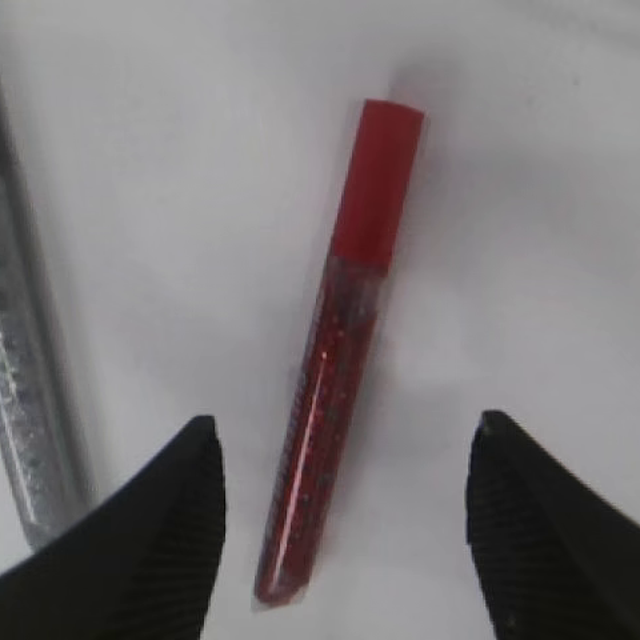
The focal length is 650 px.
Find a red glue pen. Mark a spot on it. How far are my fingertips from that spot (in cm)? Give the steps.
Where the fingertips would meet: at (342, 432), depth ~ 12.1 cm
Red glue pen: at (388, 134), depth ~ 12.9 cm
Ahead = object depth - fingertip depth = 12.9 - 12.1 = 0.8 cm
Right of the fingertips ~ 0.9 cm
Down from the fingertips ~ -5.7 cm
Distance = sqrt(ahead**2 + right**2 + down**2) = sqrt(0.8**2 + 0.9**2 + (-5.7)**2) = 5.8 cm
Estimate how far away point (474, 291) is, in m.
0.151
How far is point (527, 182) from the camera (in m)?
0.143
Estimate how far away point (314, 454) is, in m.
0.152
